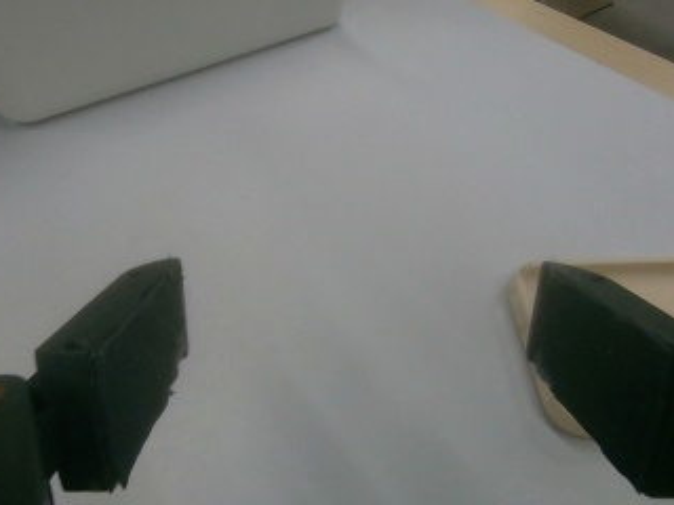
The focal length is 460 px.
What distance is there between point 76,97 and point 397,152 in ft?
0.68

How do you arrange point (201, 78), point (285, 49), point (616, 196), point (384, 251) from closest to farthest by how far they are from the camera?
point (384, 251), point (616, 196), point (201, 78), point (285, 49)

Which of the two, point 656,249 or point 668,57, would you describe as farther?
point 668,57

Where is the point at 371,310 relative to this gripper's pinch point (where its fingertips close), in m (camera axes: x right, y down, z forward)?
(0.012, 0.020, 0.101)

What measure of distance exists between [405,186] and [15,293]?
0.679 feet

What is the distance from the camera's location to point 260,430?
0.587 feet

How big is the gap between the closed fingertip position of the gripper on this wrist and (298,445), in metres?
0.10

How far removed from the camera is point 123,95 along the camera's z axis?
0.30 m

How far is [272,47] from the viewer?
347 mm

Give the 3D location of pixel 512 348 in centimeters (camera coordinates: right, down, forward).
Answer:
(7.7, 4.2, 20.5)

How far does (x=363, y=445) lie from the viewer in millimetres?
178

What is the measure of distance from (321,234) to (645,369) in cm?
17.9

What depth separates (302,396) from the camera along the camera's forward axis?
0.19m

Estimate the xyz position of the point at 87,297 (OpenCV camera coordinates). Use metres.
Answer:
(-0.118, 0.021, 0.211)

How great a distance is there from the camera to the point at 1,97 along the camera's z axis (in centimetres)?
26.1

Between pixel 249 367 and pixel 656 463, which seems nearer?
pixel 656 463

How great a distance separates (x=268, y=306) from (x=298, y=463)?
0.07m

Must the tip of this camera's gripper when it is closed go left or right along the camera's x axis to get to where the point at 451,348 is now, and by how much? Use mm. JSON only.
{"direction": "right", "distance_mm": 47}

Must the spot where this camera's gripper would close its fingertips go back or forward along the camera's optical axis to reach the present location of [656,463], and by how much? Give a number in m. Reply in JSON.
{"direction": "back", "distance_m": 0.042}

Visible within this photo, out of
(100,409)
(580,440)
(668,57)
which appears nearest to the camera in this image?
(100,409)

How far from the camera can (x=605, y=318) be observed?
8.0 cm

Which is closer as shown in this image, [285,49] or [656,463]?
[656,463]

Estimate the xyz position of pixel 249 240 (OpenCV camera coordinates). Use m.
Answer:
(-0.045, -0.006, 0.235)

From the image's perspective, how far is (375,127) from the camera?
0.29m

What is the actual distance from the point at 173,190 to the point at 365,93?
0.15m

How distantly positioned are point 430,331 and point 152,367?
0.15 metres

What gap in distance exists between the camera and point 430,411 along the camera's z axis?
18.6cm
